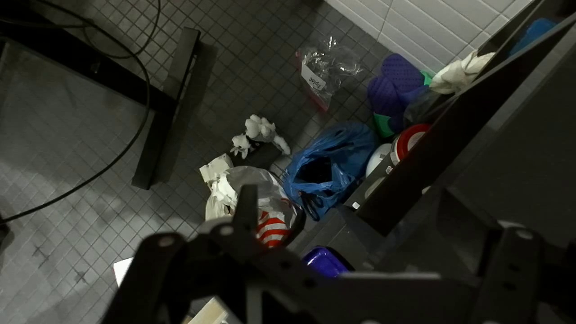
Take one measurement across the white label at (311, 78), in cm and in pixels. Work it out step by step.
Actual span ≈ 9.5 cm
Endpoints: (301, 69), (322, 88)
Span in the image = √((322 - 301)² + (88 - 69)²) = 28 px
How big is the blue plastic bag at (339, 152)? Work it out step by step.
Actual span ≈ 32.9 cm
Endpoints: (294, 201), (365, 125)
Span in the image = √((365 - 294)² + (201 - 125)²) = 104 px
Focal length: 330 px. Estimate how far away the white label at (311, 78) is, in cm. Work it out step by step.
Depth = focal length · actual span / span in the image = 330 · 9.5 / 28 = 112.0 cm
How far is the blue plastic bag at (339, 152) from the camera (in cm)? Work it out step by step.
Depth = focal length · actual span / span in the image = 330 · 32.9 / 104 = 104.4 cm
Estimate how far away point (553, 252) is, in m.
0.12
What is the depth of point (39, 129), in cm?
127.5
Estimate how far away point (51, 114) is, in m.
1.27
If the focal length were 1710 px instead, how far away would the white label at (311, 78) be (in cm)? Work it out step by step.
Depth = focal length · actual span / span in the image = 1710 · 9.5 / 28 = 580.2 cm
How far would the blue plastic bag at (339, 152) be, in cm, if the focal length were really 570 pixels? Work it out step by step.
Depth = focal length · actual span / span in the image = 570 · 32.9 / 104 = 180.3 cm
